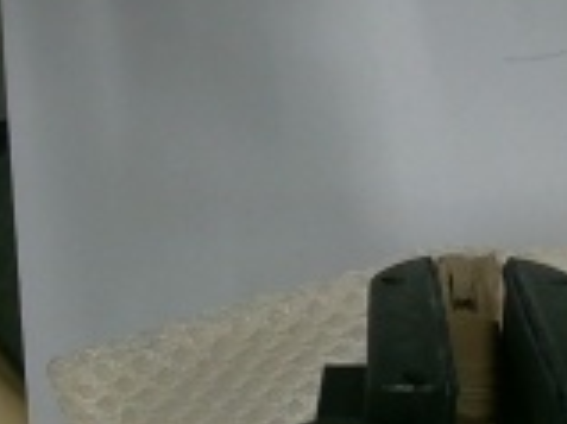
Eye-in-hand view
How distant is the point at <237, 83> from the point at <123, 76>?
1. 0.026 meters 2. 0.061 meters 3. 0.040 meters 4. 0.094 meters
1
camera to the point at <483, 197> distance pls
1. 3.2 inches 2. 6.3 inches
2
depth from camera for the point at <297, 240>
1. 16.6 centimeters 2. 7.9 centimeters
1
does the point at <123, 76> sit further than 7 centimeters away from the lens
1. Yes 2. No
1
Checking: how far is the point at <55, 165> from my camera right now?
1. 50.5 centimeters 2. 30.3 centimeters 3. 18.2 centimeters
3
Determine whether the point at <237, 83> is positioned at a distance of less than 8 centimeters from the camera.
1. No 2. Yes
1
